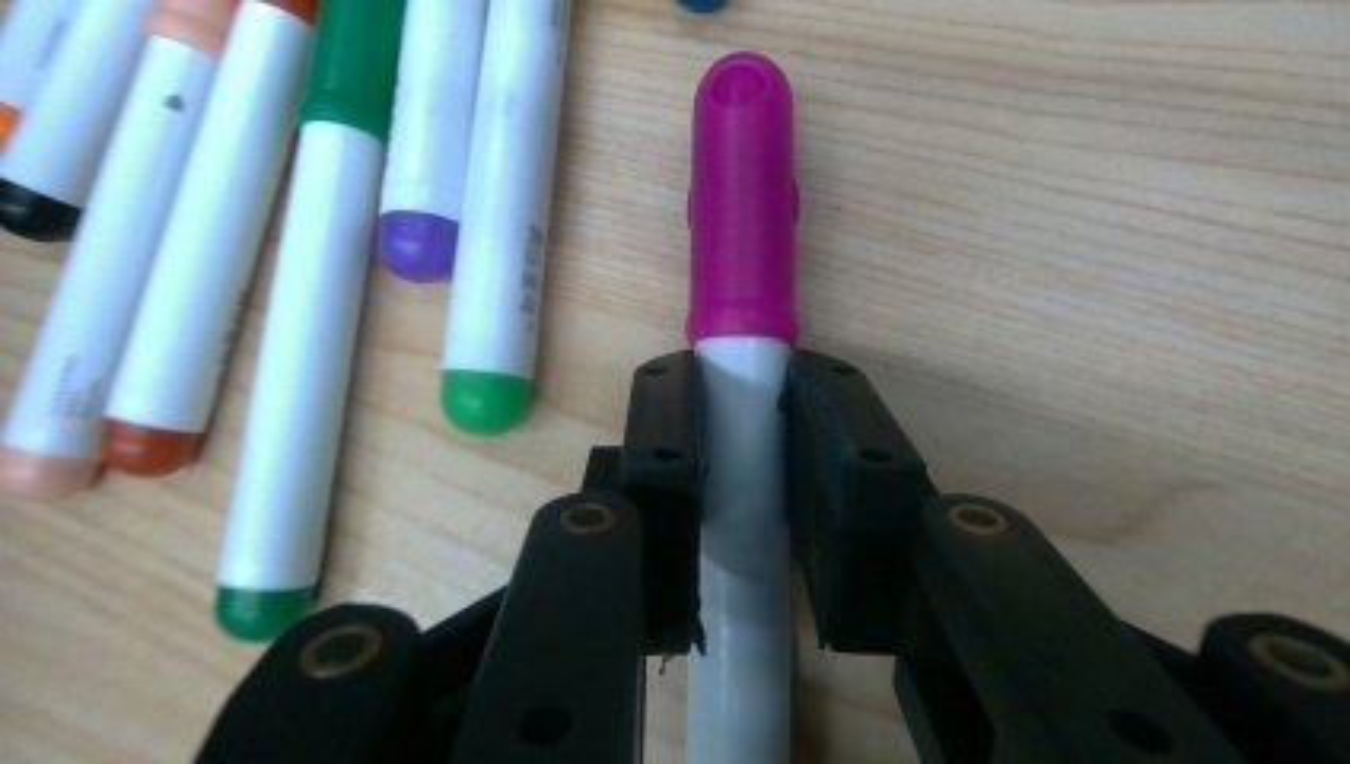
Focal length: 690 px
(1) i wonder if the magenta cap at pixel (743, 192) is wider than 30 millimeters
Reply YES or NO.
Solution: NO
